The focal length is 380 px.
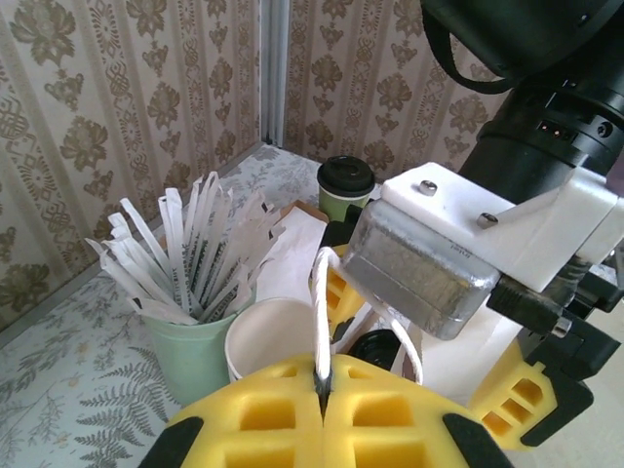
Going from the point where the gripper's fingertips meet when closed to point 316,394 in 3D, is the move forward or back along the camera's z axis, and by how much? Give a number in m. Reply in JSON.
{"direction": "back", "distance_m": 0.023}

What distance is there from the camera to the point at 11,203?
1.398 ft

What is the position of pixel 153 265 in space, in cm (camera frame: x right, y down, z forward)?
(-14.6, 2.8, 34.2)

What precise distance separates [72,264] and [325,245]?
49.1cm

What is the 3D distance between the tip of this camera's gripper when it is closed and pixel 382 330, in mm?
396

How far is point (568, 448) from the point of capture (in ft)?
1.373

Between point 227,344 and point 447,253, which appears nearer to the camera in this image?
point 447,253

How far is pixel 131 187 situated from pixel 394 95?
491 mm

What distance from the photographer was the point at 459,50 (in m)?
0.621

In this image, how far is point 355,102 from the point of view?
0.760 m

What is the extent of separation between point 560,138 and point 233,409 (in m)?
0.153

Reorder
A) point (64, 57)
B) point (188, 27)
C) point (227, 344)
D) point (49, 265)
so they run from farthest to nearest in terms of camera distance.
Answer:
point (188, 27), point (49, 265), point (64, 57), point (227, 344)

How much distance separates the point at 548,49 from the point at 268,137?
31.13 inches

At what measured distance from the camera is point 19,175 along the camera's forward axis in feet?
1.387

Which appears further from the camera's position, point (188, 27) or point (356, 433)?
point (188, 27)

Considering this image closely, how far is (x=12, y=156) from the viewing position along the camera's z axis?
40.9 centimetres

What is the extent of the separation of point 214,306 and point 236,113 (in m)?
0.504

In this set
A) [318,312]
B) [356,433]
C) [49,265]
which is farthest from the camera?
[49,265]

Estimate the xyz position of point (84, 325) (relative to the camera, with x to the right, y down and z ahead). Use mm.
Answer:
(-288, 113, 469)

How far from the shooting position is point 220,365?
0.359m

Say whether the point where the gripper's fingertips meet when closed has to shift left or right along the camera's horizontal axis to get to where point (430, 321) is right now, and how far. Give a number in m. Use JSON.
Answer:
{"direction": "right", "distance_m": 0.031}

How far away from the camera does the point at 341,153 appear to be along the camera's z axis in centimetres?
84.6

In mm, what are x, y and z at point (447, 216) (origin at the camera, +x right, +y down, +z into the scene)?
(37, -5, 105)

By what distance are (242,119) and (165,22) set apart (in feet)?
0.903

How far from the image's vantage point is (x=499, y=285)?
0.319ft

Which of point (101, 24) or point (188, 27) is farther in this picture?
point (188, 27)

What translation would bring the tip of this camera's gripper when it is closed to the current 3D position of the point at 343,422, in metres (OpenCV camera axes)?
(0.003, -0.004, -0.032)
